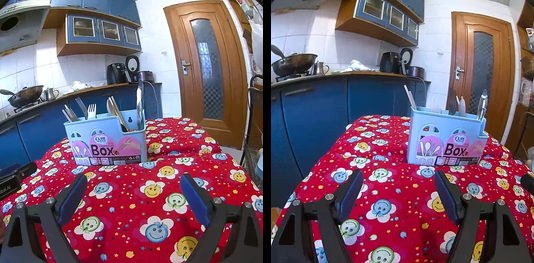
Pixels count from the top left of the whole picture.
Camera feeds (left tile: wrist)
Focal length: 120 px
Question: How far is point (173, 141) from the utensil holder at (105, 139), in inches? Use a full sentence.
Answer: The distance from point (173, 141) to the utensil holder at (105, 139) is 7.2 in.

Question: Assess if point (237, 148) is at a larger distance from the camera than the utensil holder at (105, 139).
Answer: yes

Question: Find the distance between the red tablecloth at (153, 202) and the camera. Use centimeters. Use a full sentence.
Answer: From the lens, the red tablecloth at (153, 202) is about 15.3 cm away.

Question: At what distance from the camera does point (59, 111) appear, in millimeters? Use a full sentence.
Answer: Looking through the camera, point (59, 111) is about 713 mm away.

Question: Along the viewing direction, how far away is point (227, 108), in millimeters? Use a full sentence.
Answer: Measured from the camera, point (227, 108) is 1096 mm away.

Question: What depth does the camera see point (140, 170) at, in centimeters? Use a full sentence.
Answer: Point (140, 170) appears at a camera distance of 23.3 cm.

